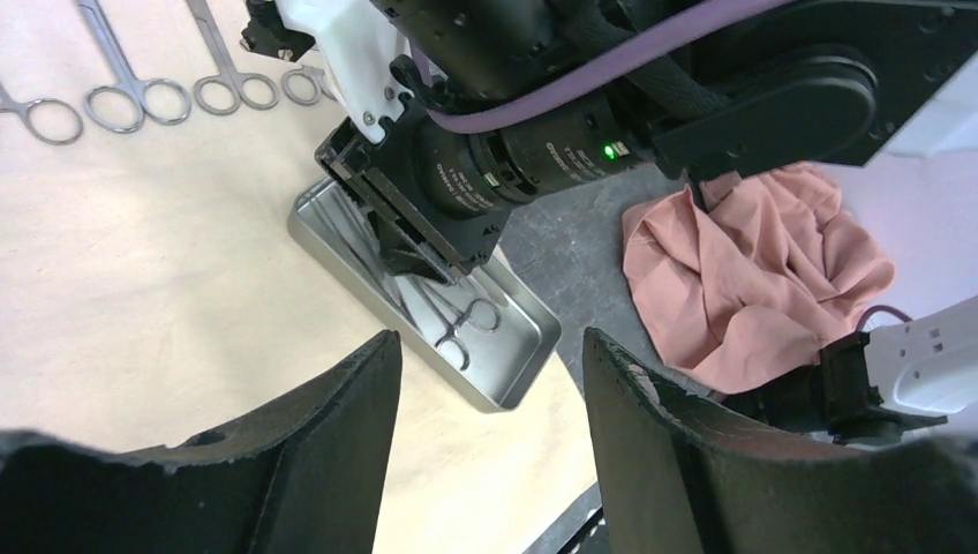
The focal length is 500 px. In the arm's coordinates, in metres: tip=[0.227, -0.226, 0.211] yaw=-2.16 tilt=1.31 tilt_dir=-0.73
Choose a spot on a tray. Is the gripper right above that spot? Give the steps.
Tray: pixel (511, 346)
Where the gripper would land: (342, 415)
Offset right in the picture ≈ 0.123 m
Offset up in the picture ≈ 0.059 m
Picture right, in the arm's axes = (cos(yaw), sin(yaw)) = (cos(-2.16), sin(-2.16)) = (-0.556, -0.831)
Picture up, in the arm's axes = (-sin(yaw), cos(yaw)) = (0.831, -0.556)
Move = offset right × picture right + offset up × picture up = 0.123 × (-0.556, -0.831) + 0.059 × (0.831, -0.556) = (-0.019, -0.135) m
New position = tip + move = (0.227, -0.226) + (-0.019, -0.135) = (0.208, -0.361) m
Length of the move = √((-0.019)² + (-0.135)²) = 0.136 m
Lined up (within 0.02 m)? 0.136 ≥ 0.02, so no
